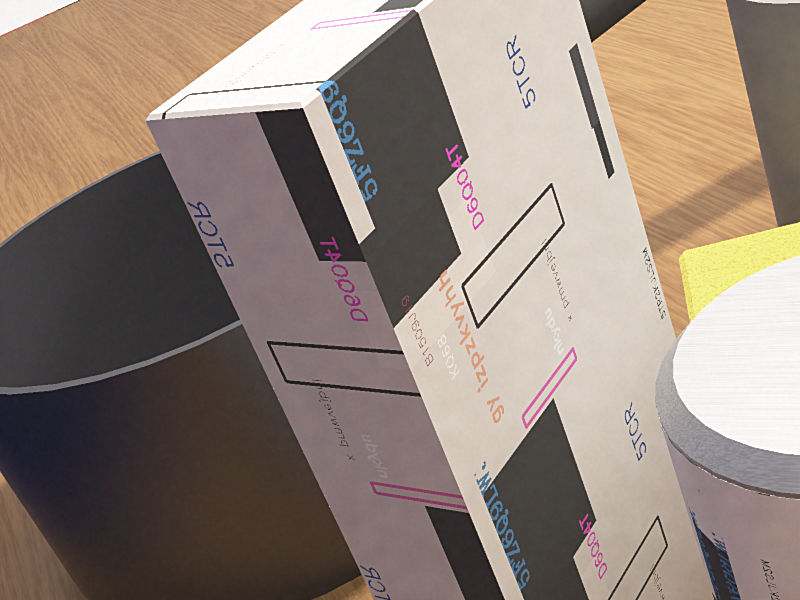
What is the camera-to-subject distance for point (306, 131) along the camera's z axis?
20.5cm

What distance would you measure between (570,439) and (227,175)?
0.313 feet

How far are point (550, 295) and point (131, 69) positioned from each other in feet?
2.598

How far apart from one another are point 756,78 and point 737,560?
0.251 metres

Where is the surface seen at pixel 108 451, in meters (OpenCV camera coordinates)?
(-0.081, 0.042, 0.360)

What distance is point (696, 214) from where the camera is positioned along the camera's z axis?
1.667ft

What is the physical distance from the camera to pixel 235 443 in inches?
14.17

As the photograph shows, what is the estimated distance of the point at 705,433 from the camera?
0.200 metres

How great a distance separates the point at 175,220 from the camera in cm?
50.3

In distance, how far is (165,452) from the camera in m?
0.359

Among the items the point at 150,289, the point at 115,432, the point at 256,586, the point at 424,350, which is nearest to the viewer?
the point at 424,350

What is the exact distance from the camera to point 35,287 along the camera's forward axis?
47.5 centimetres

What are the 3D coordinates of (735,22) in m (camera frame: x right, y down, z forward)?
(0.109, -0.090, 0.419)

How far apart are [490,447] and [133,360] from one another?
29.0 centimetres

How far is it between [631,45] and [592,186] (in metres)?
0.433

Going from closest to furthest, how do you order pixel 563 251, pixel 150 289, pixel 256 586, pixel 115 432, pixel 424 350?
pixel 424 350 → pixel 563 251 → pixel 115 432 → pixel 256 586 → pixel 150 289

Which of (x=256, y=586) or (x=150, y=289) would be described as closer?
(x=256, y=586)

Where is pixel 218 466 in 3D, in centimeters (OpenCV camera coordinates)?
(-5.1, 4.7, 36.2)

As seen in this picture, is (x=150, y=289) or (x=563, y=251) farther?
(x=150, y=289)

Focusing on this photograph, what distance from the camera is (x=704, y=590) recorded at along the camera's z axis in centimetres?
32.3

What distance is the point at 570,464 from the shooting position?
0.885 ft

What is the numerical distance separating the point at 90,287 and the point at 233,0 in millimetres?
630
